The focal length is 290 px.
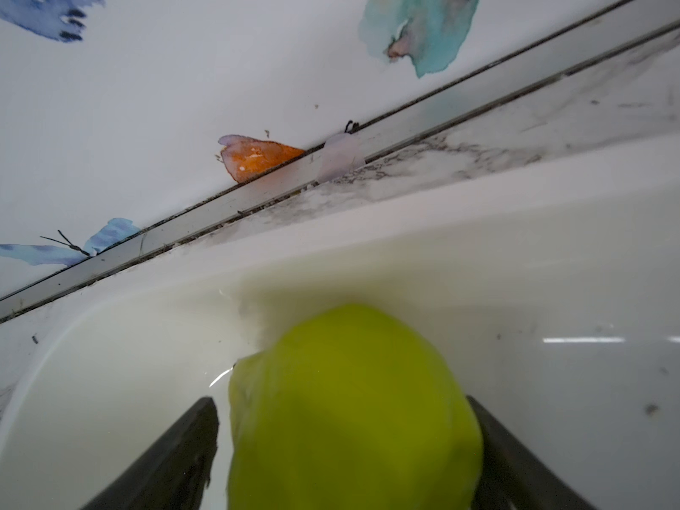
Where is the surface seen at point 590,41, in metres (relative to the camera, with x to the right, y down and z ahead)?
(0.113, -0.091, 0.134)

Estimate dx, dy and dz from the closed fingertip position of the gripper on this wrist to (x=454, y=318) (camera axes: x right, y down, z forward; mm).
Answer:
(49, -27, 20)

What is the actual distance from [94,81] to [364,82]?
13.2 cm

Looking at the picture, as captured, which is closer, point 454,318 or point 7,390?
point 454,318

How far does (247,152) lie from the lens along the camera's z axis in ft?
0.586

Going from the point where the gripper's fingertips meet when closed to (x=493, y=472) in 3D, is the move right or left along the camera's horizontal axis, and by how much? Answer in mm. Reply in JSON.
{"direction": "right", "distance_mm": 43}

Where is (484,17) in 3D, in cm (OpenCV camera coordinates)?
(6.6, -10.3, 13.5)

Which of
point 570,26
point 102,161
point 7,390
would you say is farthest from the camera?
point 7,390

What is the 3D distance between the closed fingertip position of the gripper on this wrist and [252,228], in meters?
0.109

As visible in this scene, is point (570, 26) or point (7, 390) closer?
point (570, 26)

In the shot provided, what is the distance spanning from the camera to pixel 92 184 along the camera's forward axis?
0.180 m

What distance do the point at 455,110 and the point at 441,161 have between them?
3.1 cm

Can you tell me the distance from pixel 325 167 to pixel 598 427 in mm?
153

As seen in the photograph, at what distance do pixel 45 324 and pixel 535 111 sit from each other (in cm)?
35.5

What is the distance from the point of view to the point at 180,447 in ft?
0.237

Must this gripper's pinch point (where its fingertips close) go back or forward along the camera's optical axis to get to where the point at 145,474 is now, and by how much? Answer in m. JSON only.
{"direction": "back", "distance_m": 0.034}

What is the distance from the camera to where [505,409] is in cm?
10.1

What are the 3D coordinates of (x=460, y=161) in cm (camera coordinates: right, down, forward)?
(5.5, -4.0, 13.4)

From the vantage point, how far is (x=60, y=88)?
129 mm

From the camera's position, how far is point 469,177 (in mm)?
131

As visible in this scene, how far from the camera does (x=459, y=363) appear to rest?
110 millimetres

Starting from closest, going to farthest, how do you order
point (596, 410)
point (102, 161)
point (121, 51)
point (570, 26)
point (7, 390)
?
point (596, 410)
point (121, 51)
point (570, 26)
point (102, 161)
point (7, 390)

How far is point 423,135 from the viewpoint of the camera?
0.150 metres

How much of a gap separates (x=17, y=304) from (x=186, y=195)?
219mm

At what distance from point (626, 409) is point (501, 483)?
0.051 metres

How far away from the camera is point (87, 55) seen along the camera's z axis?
12.0 centimetres

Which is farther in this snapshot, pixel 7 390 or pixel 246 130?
pixel 7 390
